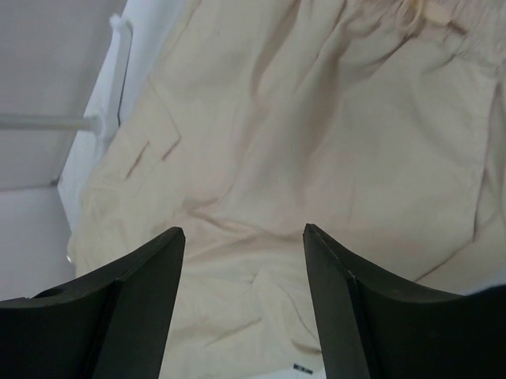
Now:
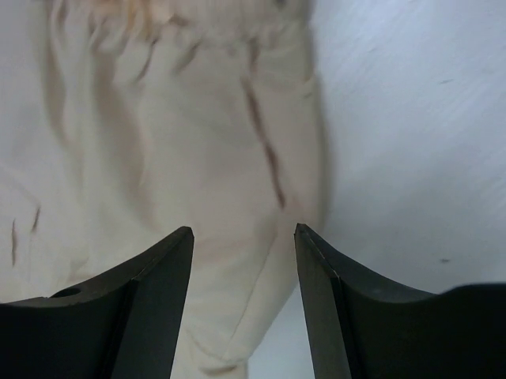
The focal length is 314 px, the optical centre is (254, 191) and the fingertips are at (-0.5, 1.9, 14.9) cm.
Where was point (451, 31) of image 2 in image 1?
out of view
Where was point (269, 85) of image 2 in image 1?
out of view
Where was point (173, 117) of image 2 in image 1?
[389, 110]
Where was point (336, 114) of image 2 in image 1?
out of view
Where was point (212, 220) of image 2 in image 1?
[371, 215]
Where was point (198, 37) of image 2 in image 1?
[465, 47]
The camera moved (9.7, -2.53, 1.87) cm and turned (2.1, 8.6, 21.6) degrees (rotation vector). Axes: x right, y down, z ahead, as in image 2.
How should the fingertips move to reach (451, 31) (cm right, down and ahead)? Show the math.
In image 1: out of view, so can't triangulate
Estimated depth ~ 14.8 cm
Right of the camera ~ 9.5 cm
Down from the camera ~ -7.7 cm
From the fingertips = (right, down, depth) - fingertips = (9.5, -7.7, 14.8) - (-0.5, 1.9, 14.9) = (10.0, -9.6, -0.1) cm
Between the fingers? no
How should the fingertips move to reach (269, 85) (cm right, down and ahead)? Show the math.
In image 1: out of view, so can't triangulate
Estimated depth ~ 20.1 cm
Right of the camera = (x - centre x) * depth / focal length = (269 - 254) * 20.1 / 314 = 1.0 cm
Down from the camera = (y - centre y) * depth / focal length = (85 - 191) * 20.1 / 314 = -6.8 cm
From the fingertips = (right, down, depth) - fingertips = (1.0, -6.8, 20.1) - (-0.5, 1.9, 14.9) = (1.5, -8.7, 5.2) cm
Between the fingers? no
